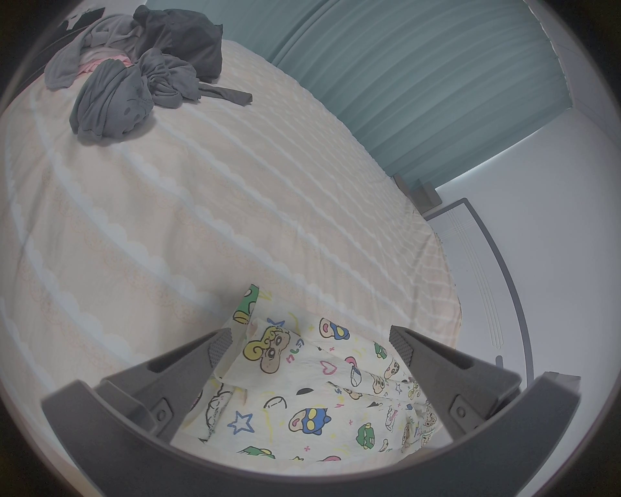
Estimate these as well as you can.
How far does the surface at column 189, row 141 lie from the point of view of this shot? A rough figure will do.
18 centimetres
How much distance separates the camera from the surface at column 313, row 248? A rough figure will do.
26 centimetres
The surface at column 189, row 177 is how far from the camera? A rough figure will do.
17 centimetres
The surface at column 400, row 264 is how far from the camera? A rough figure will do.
51 centimetres
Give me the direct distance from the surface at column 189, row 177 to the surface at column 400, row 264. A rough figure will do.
57 centimetres
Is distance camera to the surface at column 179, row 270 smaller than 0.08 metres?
no
